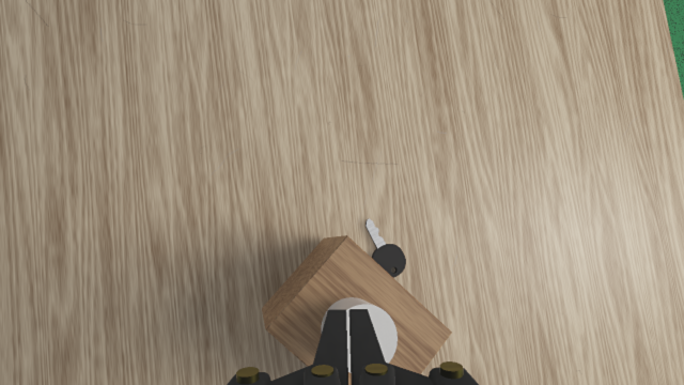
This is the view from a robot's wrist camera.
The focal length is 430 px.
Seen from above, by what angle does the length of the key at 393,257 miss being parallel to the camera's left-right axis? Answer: ~63 degrees.
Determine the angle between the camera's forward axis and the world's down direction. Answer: ~14 degrees.
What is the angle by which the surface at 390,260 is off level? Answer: ~0 degrees.
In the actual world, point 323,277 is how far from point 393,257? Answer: ~3 inches.
